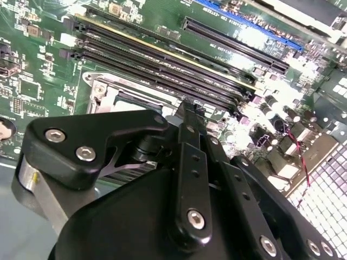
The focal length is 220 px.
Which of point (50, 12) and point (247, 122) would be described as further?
point (247, 122)

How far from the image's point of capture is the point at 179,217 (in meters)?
0.060

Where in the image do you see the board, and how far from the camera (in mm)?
[255, 49], 162 mm

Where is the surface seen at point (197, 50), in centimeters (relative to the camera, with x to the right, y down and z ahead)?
(1.9, -6.1, 16.9)

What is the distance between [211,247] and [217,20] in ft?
0.496

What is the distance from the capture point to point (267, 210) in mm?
97

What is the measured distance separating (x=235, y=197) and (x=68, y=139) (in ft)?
0.206

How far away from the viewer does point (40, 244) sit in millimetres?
177

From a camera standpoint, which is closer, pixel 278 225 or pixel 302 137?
pixel 278 225

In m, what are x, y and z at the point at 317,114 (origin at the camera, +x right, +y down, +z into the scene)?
(0.135, -0.014, 0.198)

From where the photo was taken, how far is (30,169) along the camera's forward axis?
2.80 inches

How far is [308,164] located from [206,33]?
5.89 inches

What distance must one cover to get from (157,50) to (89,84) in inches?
2.55

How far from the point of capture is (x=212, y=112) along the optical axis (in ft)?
0.654

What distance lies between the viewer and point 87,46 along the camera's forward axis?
0.162 metres

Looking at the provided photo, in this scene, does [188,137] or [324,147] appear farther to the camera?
[324,147]

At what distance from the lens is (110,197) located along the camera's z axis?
0.217 ft

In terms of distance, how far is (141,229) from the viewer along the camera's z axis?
6.0 centimetres
